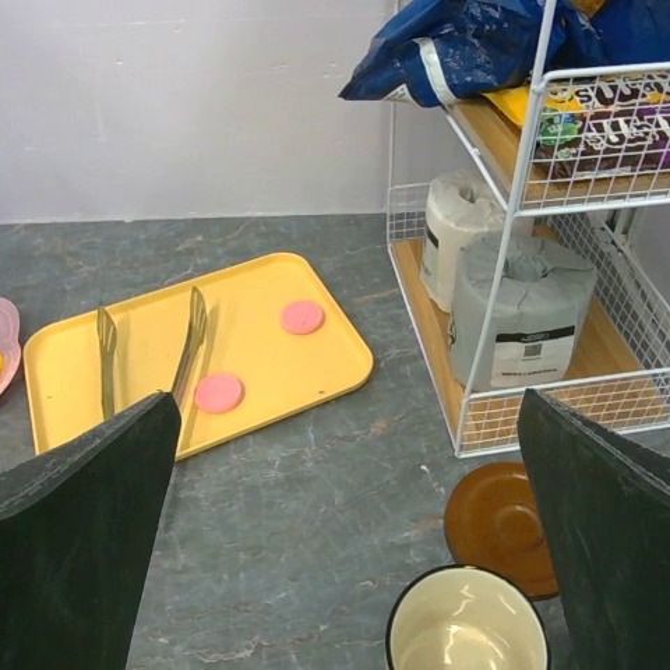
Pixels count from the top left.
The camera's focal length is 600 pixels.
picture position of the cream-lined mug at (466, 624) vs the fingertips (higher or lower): Lower
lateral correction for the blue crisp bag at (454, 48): Right
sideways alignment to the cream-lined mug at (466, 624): Right 75 millimeters
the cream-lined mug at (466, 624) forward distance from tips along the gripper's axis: 20 millimeters
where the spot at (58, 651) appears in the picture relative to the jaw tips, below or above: Below
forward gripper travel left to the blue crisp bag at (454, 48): 315 millimeters
